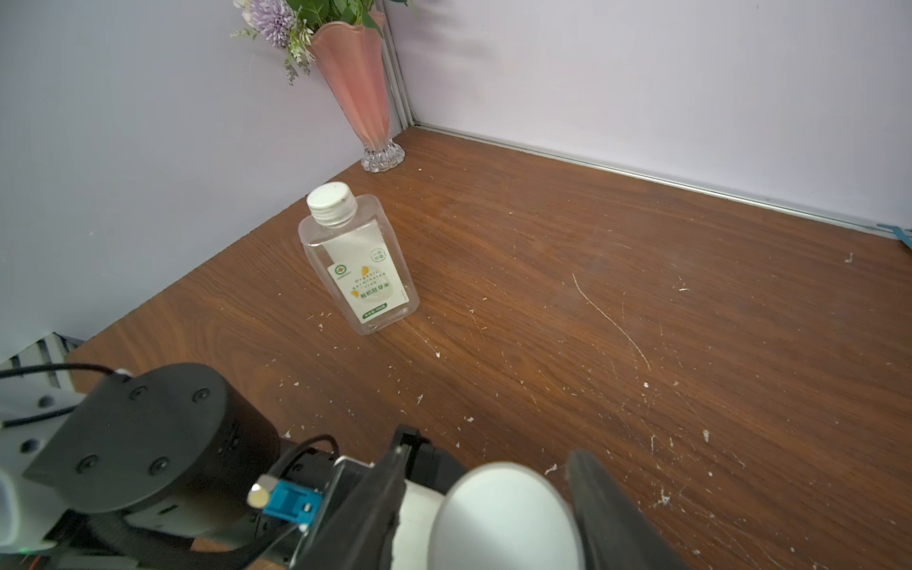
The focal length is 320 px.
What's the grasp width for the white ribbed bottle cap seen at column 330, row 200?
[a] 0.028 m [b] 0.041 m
[b] 0.041 m
